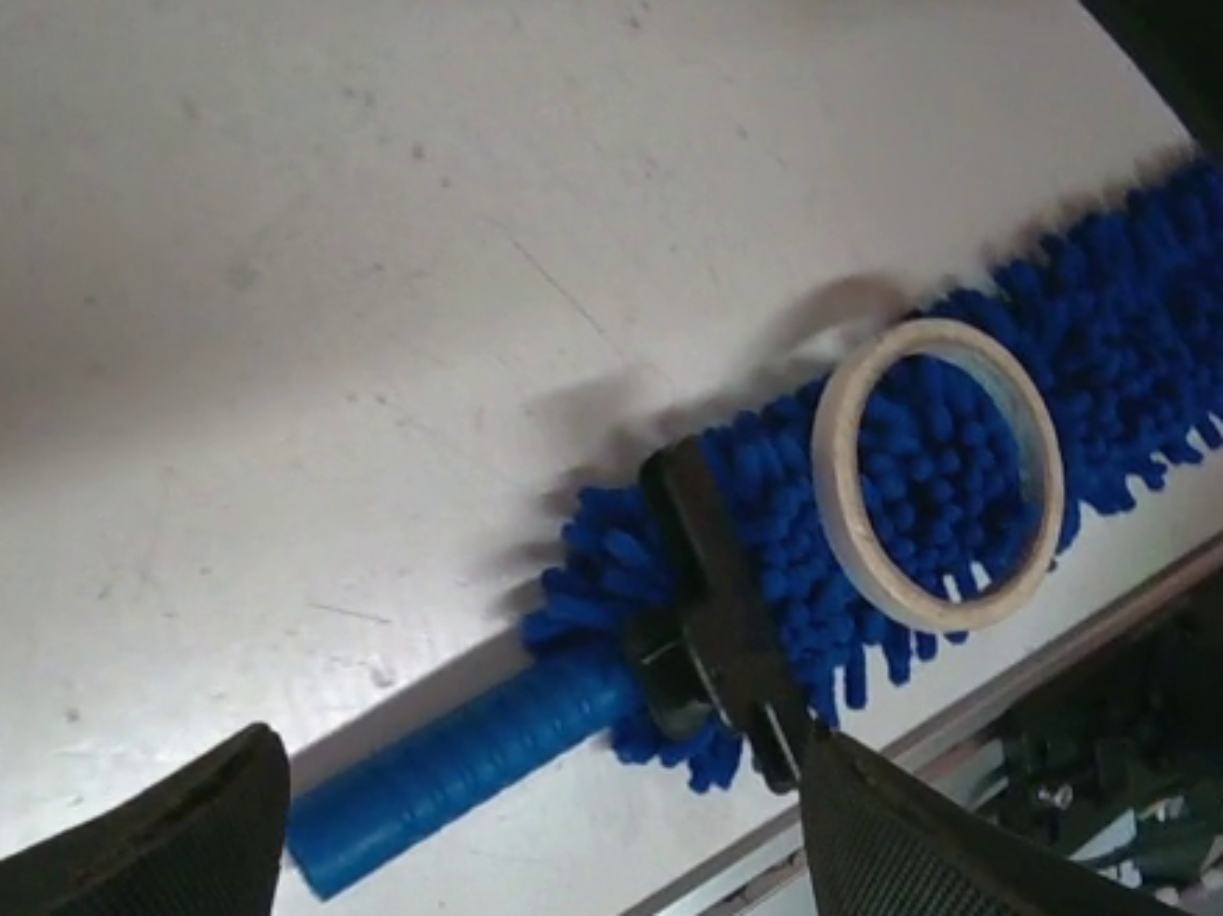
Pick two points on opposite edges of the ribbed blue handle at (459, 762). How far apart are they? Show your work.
Physical size ~ 2.2 cm
Opposite edges: (436, 724), (482, 800)
Apparent size = sqrt((482 - 436)**2 + (800 - 724)**2) = 89 px
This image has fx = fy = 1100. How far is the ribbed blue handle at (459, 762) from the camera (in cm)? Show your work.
Depth = focal length * physical size / apparent size = 1100 * 2.2 / 89 = 27.2 cm
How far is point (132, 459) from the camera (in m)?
0.241
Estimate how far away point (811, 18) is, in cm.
31.9
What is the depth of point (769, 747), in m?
0.285
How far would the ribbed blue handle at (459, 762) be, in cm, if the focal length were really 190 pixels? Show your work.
Depth = focal length * physical size / apparent size = 190 * 2.2 / 89 = 4.7 cm
